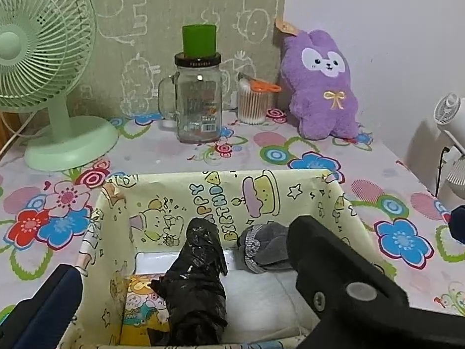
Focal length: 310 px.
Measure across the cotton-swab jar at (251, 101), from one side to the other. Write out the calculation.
Actual span ≈ 6.9 cm
Edge pixels: (237, 97), (272, 107)
Span in the image = √((272 - 237)² + (107 - 97)²) = 36 px
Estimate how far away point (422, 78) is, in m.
0.627
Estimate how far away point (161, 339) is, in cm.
19.6
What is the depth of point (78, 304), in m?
0.104
